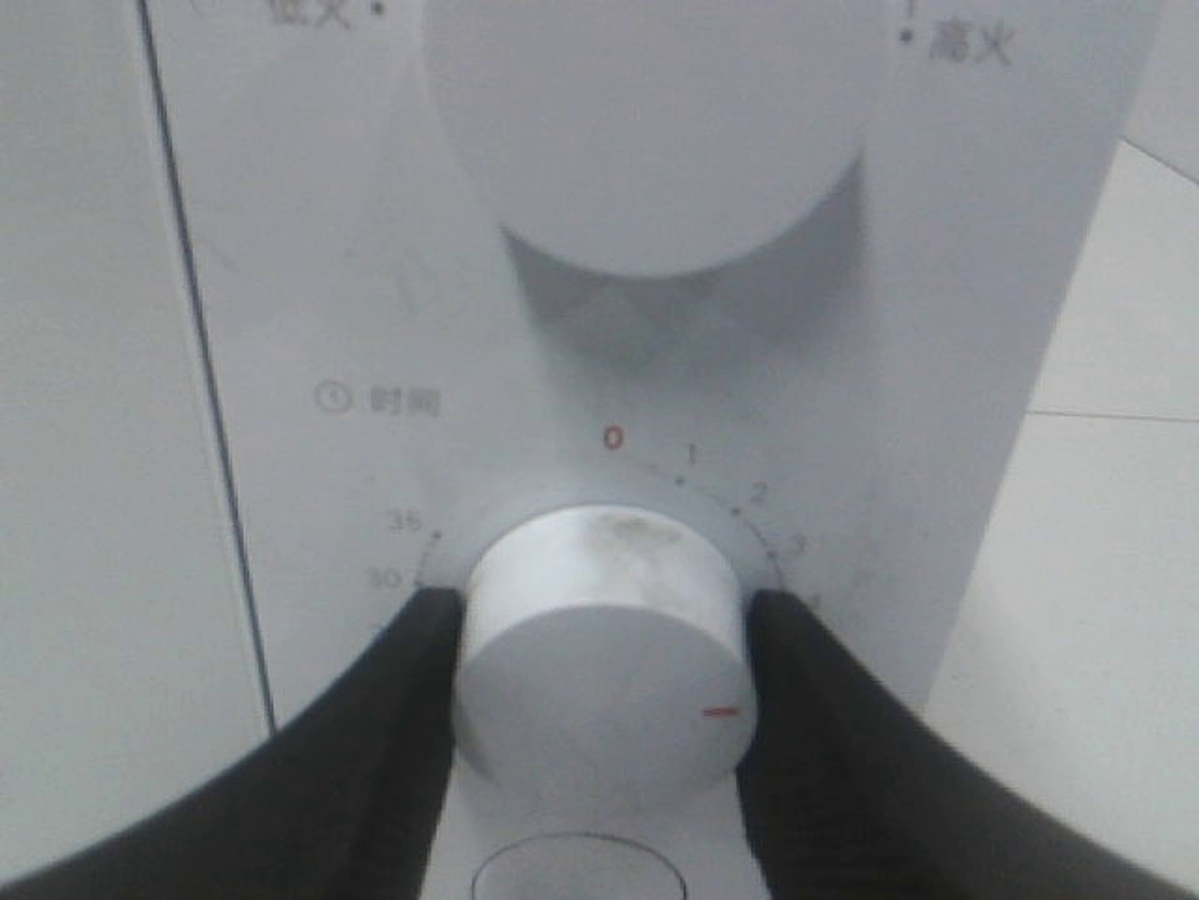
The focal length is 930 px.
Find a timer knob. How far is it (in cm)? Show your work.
Position in the image: (596, 685)
Opposite edges: (605, 505), (605, 814)
Size in the image = 814 - 505 = 309 px
Actual size ≈ 3.7 cm
Distance from the camera = focal length * actual size / size in the image = 930 * 3.7 / 309 = 11.1 cm
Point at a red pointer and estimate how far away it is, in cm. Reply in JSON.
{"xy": [716, 711], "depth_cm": 10.6}
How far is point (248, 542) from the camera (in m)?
0.119
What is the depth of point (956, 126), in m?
0.092
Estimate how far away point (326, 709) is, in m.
0.085
